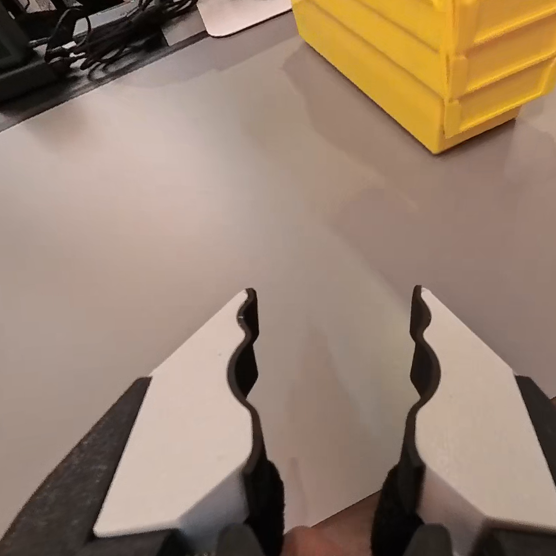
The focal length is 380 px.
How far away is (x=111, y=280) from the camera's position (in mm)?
338

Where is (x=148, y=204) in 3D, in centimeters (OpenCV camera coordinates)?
(-11.3, -6.2, 38.4)

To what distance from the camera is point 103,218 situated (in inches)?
15.44

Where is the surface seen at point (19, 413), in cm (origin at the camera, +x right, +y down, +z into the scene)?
(-17.7, 9.9, 28.6)

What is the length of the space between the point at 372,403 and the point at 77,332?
0.234 m

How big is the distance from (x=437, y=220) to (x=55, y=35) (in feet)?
1.932

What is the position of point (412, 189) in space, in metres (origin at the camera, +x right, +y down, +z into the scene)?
(0.107, -0.066, 0.290)

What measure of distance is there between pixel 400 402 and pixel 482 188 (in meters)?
0.175

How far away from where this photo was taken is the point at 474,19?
0.217 meters

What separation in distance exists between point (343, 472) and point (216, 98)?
16.26 inches

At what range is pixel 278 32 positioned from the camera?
0.508m

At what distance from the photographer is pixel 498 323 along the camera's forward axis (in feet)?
0.672

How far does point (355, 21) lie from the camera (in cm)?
31.9

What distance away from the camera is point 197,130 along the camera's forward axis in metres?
0.432

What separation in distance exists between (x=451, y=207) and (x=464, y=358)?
208mm

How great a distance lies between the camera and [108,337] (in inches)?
11.88

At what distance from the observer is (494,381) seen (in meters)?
0.081
